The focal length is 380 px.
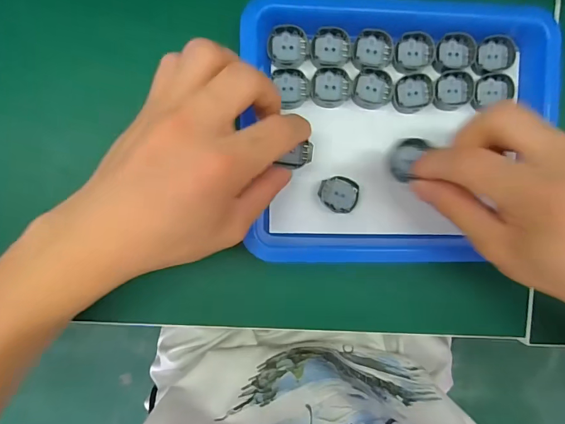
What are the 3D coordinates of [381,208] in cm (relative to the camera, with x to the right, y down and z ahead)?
(7.2, -0.3, 26.8)

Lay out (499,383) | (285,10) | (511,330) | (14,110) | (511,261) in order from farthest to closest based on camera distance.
(499,383), (14,110), (511,330), (285,10), (511,261)

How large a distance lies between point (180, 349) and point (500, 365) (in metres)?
0.992

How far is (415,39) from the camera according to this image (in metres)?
0.263

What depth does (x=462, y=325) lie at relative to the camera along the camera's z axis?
29.1 centimetres

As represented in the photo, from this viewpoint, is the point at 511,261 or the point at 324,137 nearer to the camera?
the point at 511,261

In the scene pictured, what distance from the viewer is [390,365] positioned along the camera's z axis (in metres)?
0.340

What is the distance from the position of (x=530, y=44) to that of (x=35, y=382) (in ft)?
3.853

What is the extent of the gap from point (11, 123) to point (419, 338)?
0.469 meters

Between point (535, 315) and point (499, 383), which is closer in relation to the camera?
point (535, 315)

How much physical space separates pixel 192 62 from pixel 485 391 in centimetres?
118.7

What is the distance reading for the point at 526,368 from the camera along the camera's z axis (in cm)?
95.2

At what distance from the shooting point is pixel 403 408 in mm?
303

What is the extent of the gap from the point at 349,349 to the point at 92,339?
2.964 feet

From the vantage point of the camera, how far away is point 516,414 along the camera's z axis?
0.950 m

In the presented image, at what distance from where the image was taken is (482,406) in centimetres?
101.3

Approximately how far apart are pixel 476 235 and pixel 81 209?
20.4 cm

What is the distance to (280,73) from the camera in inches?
10.41

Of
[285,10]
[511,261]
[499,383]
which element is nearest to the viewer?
[511,261]

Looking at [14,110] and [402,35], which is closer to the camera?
[402,35]

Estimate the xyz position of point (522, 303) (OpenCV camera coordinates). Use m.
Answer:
(0.189, 0.072, 0.281)

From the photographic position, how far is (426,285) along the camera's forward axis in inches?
11.78

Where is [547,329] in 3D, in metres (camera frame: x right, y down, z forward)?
(0.200, 0.088, 0.267)
